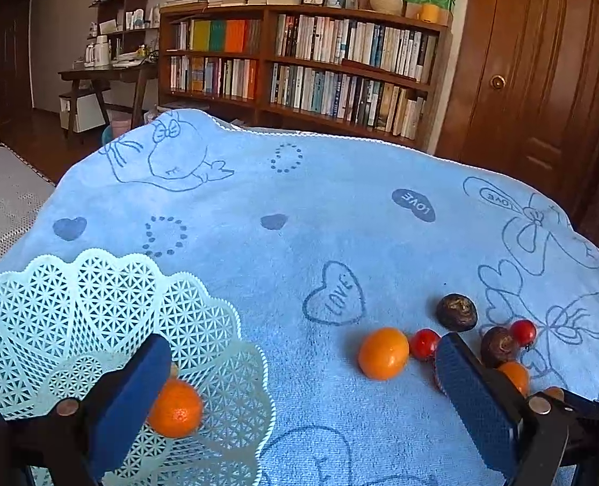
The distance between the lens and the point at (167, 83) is 1.803 m.
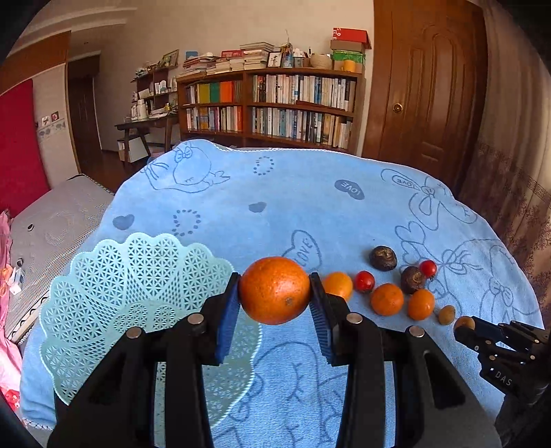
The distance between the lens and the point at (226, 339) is 0.075 m.
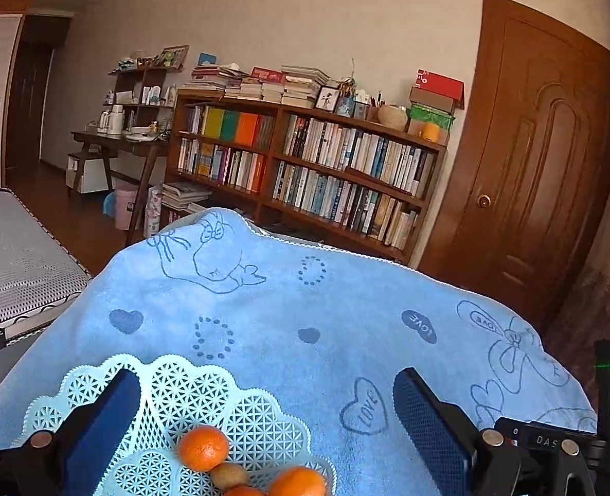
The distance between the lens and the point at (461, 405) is 0.340 m.
